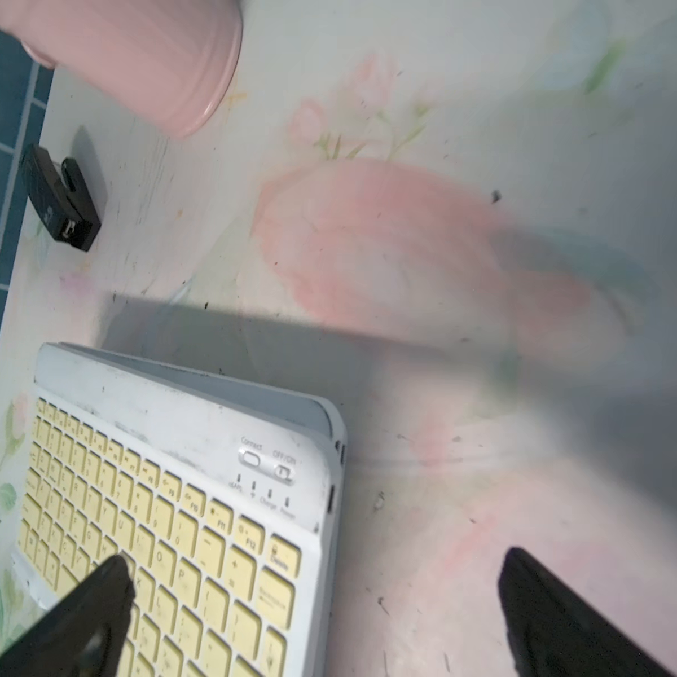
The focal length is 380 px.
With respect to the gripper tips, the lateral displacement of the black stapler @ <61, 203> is 20.0 cm to the left.
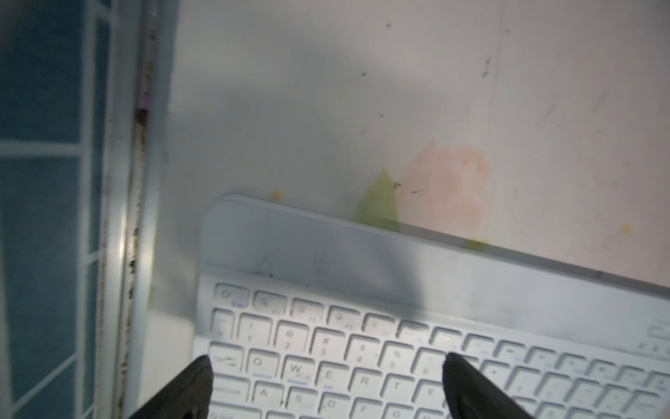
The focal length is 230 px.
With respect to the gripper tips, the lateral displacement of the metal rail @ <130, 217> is 12.7 cm to the left.
